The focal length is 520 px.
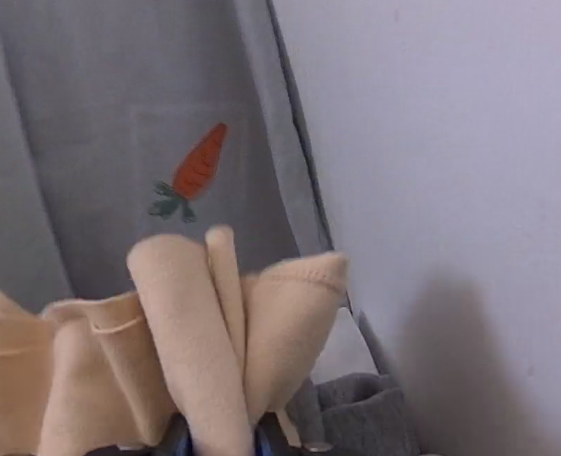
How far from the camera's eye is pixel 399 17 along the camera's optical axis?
16.0 cm

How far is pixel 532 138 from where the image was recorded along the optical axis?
0.404 feet

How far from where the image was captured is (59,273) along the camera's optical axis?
0.285 metres

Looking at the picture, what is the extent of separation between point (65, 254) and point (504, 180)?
23.9cm

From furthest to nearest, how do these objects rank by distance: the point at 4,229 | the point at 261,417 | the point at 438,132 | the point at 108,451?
the point at 4,229 → the point at 438,132 → the point at 261,417 → the point at 108,451

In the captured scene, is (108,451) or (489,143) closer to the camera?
(108,451)

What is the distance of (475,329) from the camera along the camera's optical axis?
18.0cm

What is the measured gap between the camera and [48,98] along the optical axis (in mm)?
250

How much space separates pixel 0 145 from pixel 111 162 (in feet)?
0.207

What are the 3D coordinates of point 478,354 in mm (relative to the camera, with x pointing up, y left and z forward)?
(-46, -75, 182)

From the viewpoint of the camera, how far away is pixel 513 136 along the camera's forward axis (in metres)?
0.130

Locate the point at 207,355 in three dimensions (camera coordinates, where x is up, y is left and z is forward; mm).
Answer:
(-29, 16, 113)

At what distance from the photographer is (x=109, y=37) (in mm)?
251

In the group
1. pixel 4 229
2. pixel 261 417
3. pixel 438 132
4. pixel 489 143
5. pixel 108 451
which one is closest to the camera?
pixel 108 451

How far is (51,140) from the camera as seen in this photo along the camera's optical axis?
0.259 meters

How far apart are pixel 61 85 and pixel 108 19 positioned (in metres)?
0.043

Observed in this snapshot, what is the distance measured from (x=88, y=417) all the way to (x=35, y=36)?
20.1 cm

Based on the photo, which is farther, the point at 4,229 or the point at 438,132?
the point at 4,229

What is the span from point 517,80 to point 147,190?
219mm

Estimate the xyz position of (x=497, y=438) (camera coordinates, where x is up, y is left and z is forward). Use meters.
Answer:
(-0.080, -0.088, 0.181)

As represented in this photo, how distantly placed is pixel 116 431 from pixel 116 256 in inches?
7.17

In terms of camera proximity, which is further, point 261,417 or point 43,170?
point 43,170

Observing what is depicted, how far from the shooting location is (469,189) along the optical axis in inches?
6.26
